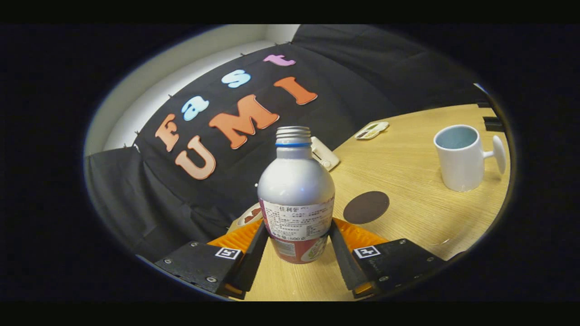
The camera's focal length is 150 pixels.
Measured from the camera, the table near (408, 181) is 7.1in away.
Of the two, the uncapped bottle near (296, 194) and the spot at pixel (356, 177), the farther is the spot at pixel (356, 177).
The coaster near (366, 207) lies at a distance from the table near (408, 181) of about 3.3in.
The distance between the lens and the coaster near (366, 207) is 8.4in.
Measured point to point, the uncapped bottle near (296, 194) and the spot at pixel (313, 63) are 35.0in apart.
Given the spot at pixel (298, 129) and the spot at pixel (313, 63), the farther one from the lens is the spot at pixel (313, 63).
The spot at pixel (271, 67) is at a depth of 24.5in.
